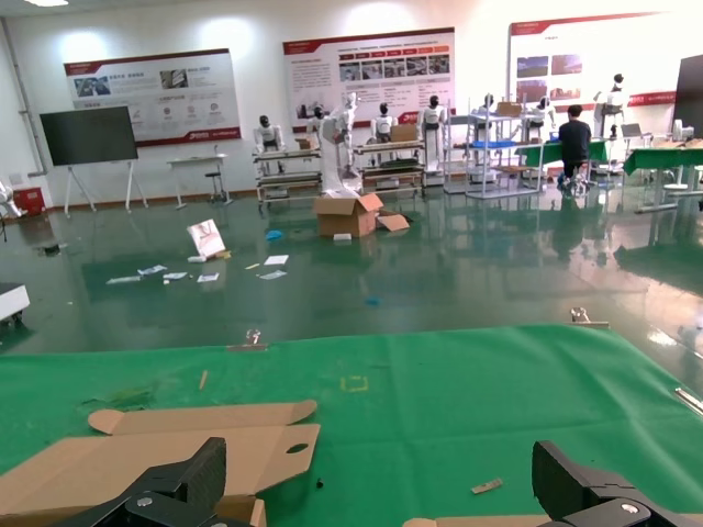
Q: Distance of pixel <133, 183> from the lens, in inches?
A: 262.3 inches.
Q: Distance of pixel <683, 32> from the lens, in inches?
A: 235.7 inches.
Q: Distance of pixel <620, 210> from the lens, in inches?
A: 197.9 inches.
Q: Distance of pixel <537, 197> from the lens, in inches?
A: 239.0 inches.
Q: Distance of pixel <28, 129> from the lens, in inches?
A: 236.7 inches.
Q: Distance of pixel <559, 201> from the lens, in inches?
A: 227.4 inches.
